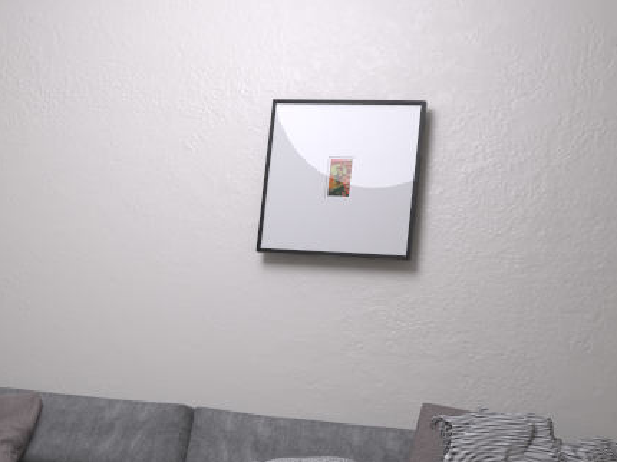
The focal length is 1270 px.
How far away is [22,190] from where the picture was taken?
16.8 ft

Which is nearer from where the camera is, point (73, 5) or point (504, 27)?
point (504, 27)

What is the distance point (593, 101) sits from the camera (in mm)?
4539

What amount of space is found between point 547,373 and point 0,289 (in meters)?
2.18

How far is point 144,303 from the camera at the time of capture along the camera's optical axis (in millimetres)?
4877

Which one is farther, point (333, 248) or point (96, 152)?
point (96, 152)

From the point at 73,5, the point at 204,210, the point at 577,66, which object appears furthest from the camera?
the point at 73,5

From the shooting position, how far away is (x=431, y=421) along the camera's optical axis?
4039 millimetres

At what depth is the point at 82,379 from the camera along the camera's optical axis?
16.0 ft

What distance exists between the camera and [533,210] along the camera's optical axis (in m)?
4.52

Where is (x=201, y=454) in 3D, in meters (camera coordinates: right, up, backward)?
(-0.37, -0.77, -4.32)

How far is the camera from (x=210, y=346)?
477 cm

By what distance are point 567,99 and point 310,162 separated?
36.4 inches

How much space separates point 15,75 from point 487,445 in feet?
8.38

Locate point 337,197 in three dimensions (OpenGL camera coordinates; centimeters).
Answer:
(10, 12, -467)

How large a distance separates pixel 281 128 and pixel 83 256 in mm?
942

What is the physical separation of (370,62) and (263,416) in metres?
1.39

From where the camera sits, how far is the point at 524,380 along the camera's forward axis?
4.42m

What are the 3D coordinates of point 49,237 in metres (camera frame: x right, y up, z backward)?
(-1.04, -0.02, -5.05)

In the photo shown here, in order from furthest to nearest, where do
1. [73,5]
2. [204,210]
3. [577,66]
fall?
[73,5] → [204,210] → [577,66]

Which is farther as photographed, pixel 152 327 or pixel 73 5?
pixel 73 5

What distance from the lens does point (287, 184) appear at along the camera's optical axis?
4.73 meters

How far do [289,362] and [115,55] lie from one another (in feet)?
4.75
